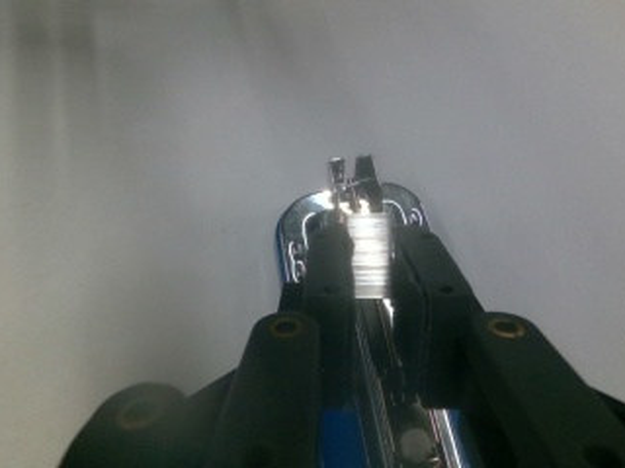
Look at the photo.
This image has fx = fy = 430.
What's the distance to the spot at (452,314) from the camera position? (Unit: m)
0.073 meters or so.
Tell which is farther away: the spot at (434,445) or the spot at (514,277).
The more distant is the spot at (514,277).
Please verify whether the lens is less than 0.1 meters from the spot at (284,205). Reply YES or NO.
NO
Estimate the camera's range to the spot at (551,322). (Unit: m)
About 0.146 meters.
